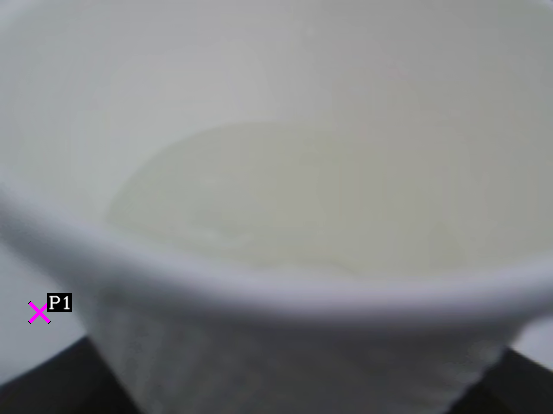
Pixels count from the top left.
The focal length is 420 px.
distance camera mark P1 Roughly 21.6 cm
